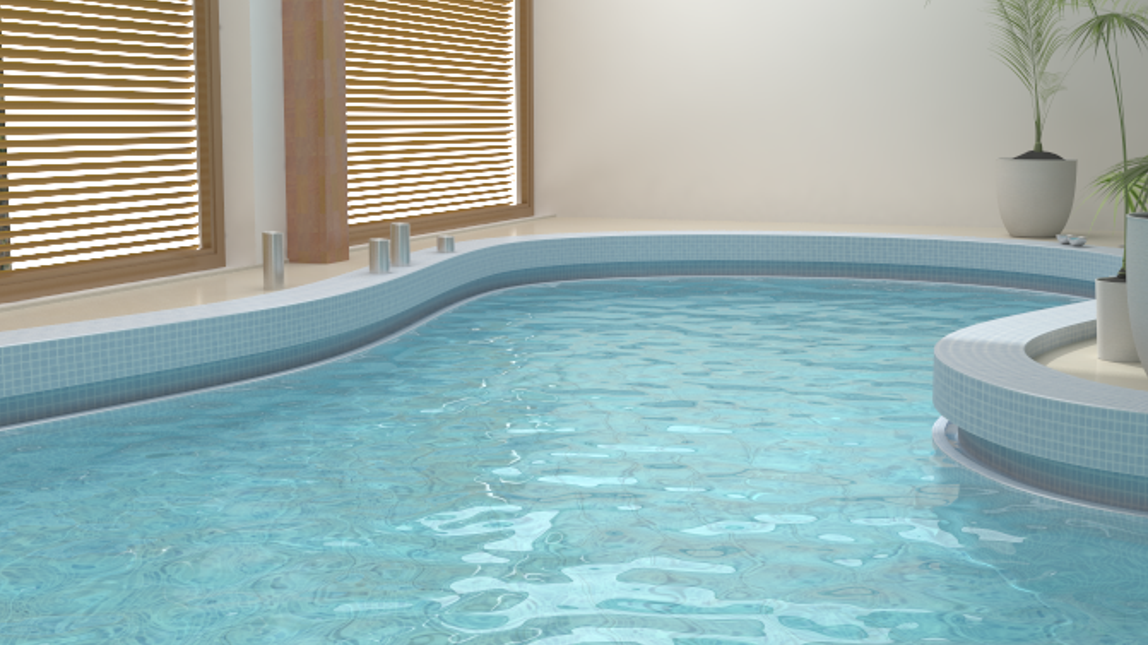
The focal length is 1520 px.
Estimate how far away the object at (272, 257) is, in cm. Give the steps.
Endpoints: (273, 231), (274, 289)
Real span ≈ 33.0 cm
Apparent span = √((274 − 273)² + (289 − 231)²) = 58 px
Depth = focal length × real span / apparent span = 1520 × 33.0 / 58 = 864.8 cm
